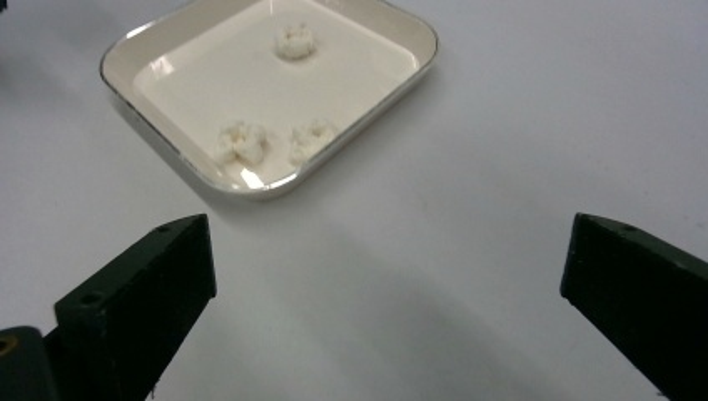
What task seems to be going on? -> Possibly picking up small lumps or a tray
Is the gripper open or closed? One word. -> Open
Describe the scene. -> A shallow cream-coloured tray with a shiny rim sits on a plain, pale surface. Three whitish, popcorn-like lumps lie in it. Two dark gripper fingers reach in from the lower left and right sides.
Ranking the surface at [378, 54] and the lumps @ [241, 141] by distance from the camera, which comes out farther? -> surface at [378, 54]
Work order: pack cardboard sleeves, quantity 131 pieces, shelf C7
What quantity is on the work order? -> 131 pieces
What is the depth value of the surface at [518, 114], in mm? -> 193
Estimate the distance that separates the surface at [413, 50] and the lumps @ [241, 141]. (Unit: mm) -> 114
Determine whether the surface at [77, 111] is positioned at a distance of less than 300 mm from the camera. -> Yes.
